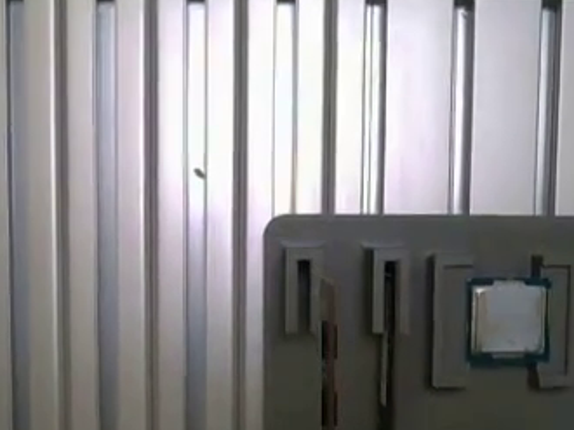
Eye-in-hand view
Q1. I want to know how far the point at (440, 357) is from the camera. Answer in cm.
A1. 29.2

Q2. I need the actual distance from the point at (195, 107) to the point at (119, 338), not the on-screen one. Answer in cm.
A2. 10.9

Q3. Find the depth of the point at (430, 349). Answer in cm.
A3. 30.0

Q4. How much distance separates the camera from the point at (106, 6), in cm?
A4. 31.6

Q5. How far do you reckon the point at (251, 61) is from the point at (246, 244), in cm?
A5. 8.1

